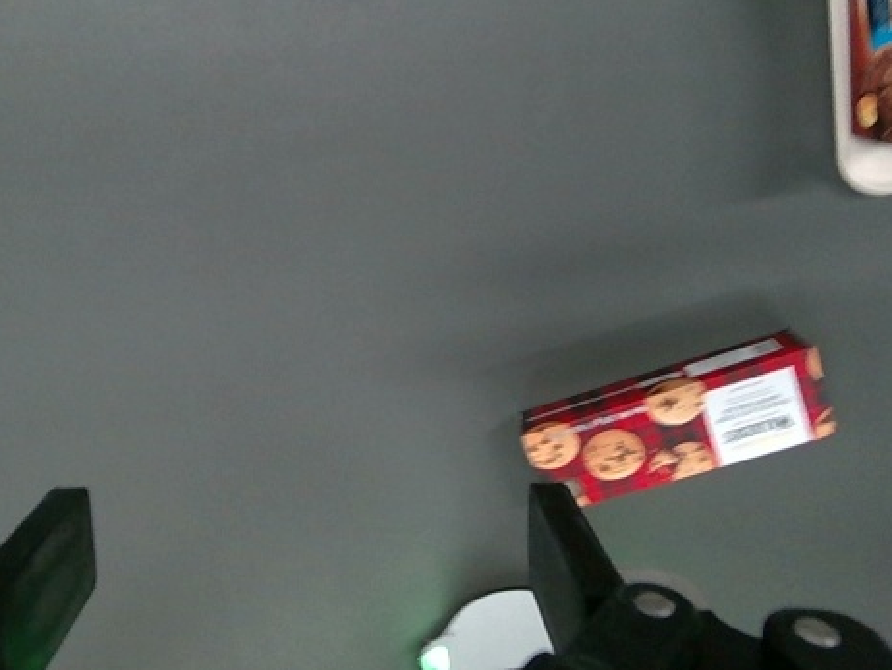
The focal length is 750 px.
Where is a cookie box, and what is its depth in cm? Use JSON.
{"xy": [746, 400], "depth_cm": 50.8}
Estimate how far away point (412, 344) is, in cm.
54.8
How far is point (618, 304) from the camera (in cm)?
53.5
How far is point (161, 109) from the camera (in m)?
0.51
